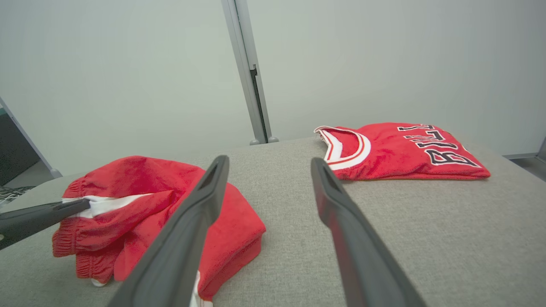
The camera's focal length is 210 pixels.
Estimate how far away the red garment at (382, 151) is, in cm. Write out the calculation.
Physical size ≈ 20.6 cm
Edges: (327, 151), (467, 151)
Apparent size = 467 − 327 = 140 px
Distance from the camera = focal length × physical size ÷ apparent size = 210 × 20.6 ÷ 140 = 30.9 cm
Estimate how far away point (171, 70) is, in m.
0.678
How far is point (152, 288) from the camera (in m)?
0.050
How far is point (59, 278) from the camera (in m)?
0.244
